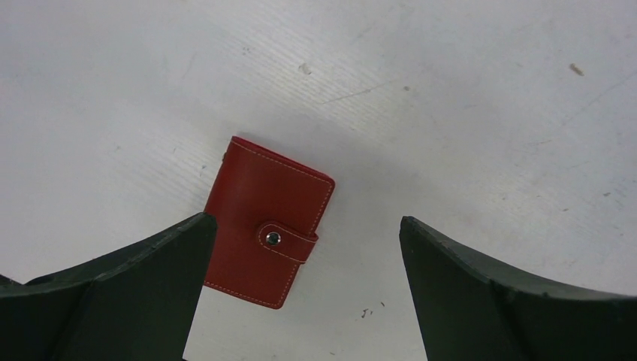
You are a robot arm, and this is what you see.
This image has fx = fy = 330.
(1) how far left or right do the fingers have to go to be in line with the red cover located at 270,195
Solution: Around 27 millimetres to the left.
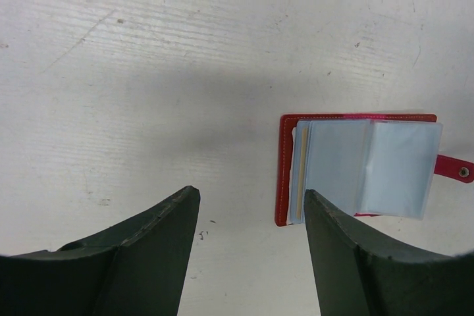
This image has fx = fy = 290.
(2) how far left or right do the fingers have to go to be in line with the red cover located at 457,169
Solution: Around 204 millimetres to the right.
